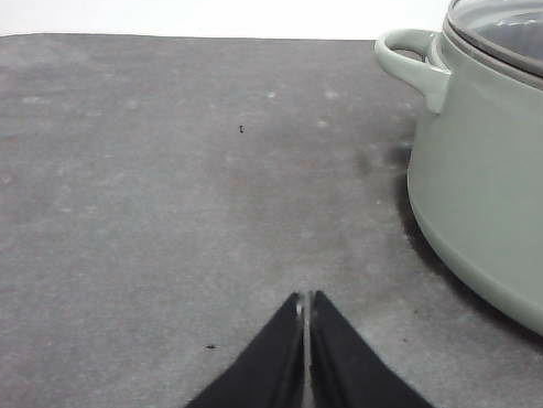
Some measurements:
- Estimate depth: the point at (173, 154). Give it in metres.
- 0.432m.
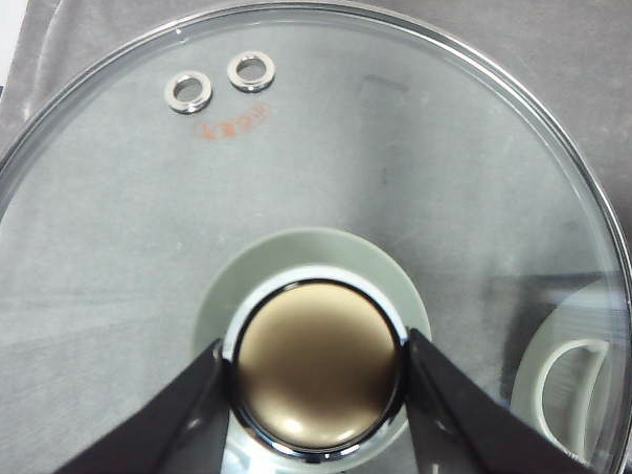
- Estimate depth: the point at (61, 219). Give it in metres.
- 0.403m.
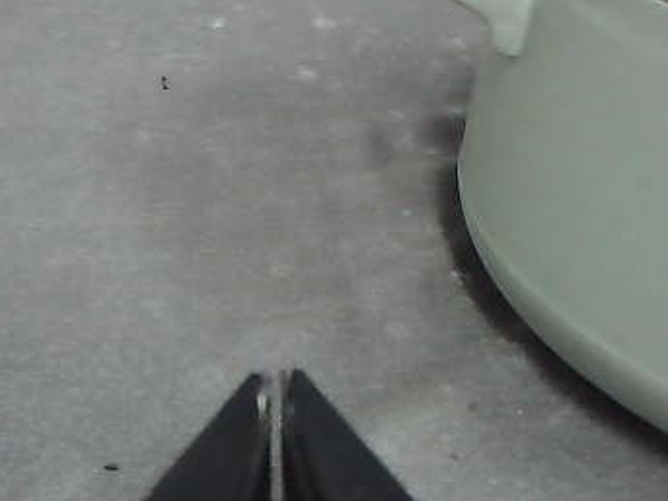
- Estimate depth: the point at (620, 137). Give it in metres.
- 0.238m.
